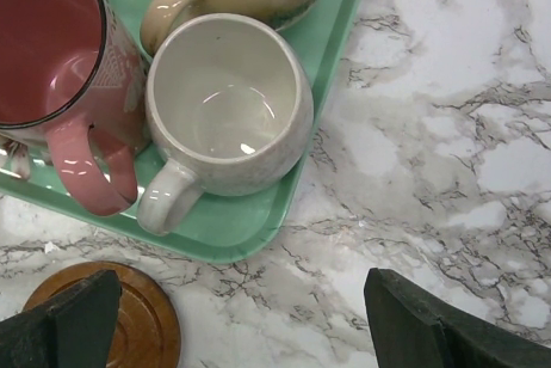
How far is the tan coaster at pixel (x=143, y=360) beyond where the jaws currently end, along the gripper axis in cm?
4.6

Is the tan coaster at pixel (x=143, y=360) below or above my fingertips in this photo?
below

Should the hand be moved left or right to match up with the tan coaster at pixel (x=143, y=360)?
left

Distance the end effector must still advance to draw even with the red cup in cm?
16.6

